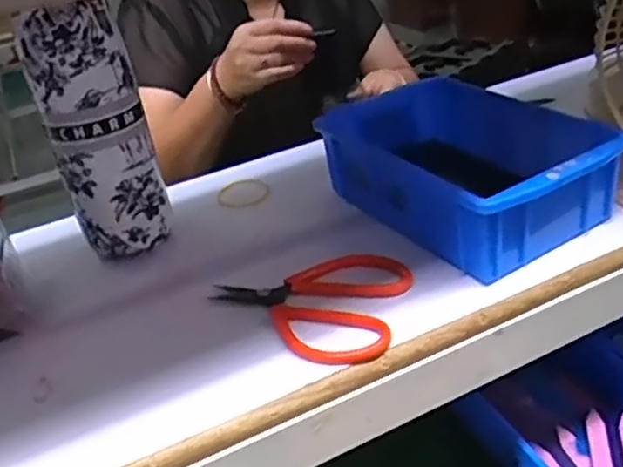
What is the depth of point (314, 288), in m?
0.42
